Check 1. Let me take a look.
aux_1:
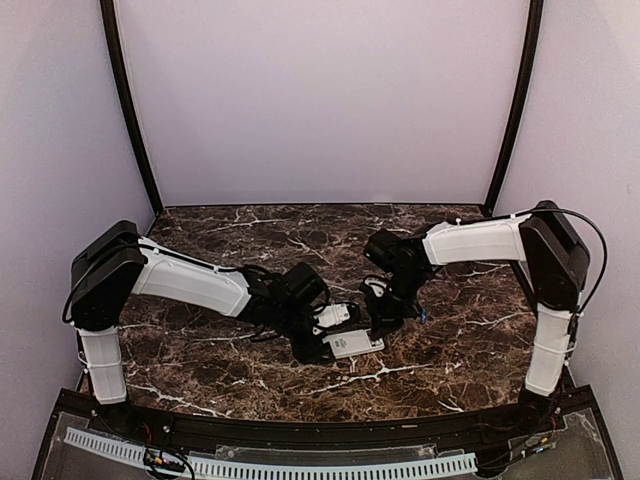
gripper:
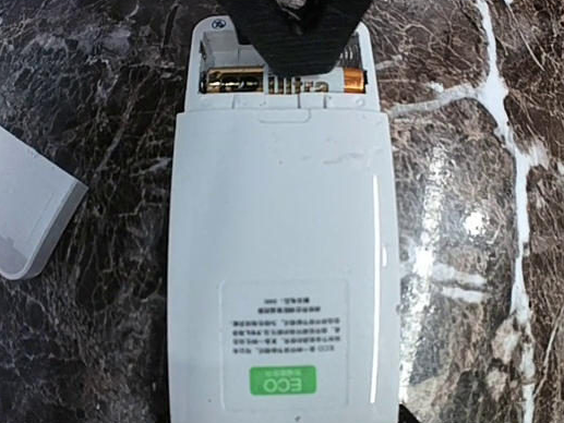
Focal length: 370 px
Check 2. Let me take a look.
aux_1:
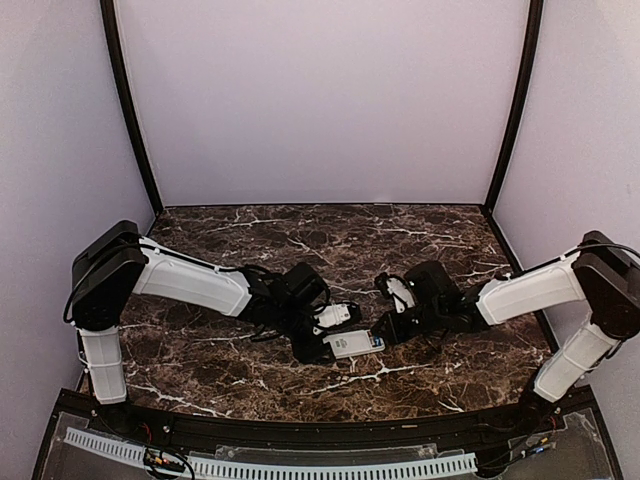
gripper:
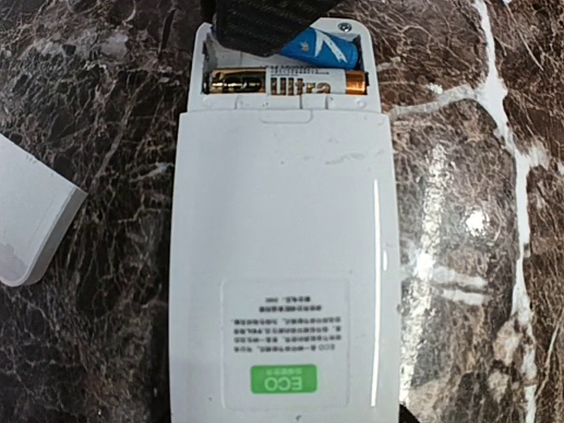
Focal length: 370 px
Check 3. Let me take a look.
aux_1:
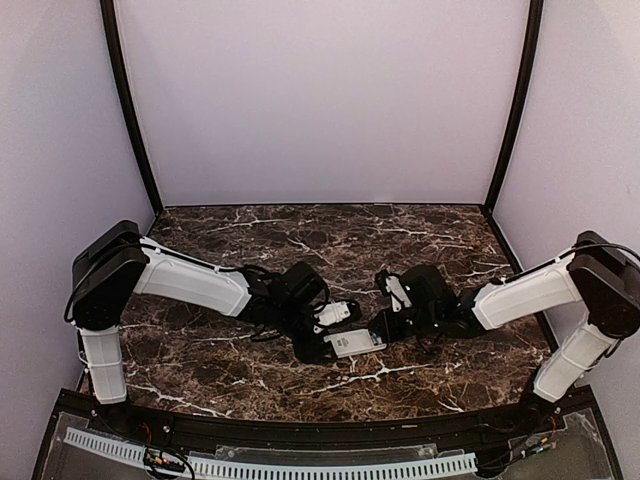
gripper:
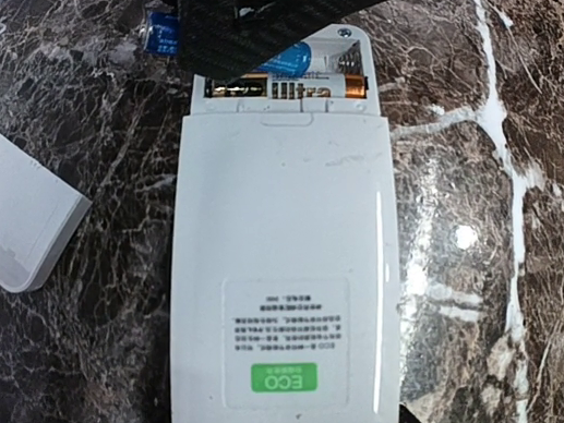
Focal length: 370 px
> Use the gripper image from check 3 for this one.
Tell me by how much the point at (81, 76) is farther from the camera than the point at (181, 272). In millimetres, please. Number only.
27
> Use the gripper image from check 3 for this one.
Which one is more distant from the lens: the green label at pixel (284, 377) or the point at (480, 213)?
point at (480, 213)
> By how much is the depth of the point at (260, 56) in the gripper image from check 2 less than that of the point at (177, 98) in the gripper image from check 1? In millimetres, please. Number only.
25
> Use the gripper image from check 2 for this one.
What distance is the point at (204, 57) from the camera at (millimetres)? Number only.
98
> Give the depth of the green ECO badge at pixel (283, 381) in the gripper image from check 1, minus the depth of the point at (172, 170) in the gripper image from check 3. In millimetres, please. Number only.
-30
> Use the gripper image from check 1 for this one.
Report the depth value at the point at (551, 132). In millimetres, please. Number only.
114
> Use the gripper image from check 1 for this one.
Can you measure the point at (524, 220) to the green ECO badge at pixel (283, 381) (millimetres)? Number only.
93
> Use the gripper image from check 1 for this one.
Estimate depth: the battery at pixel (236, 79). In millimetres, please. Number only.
95
